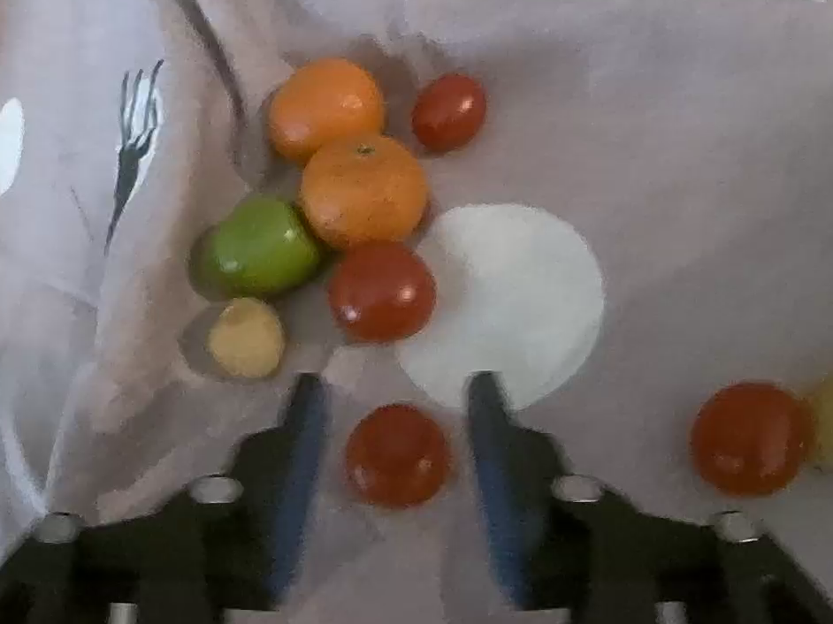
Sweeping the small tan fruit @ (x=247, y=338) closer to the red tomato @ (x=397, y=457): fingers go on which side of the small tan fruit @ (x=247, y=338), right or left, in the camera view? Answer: left
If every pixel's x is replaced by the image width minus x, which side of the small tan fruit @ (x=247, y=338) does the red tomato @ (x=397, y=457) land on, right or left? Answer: left
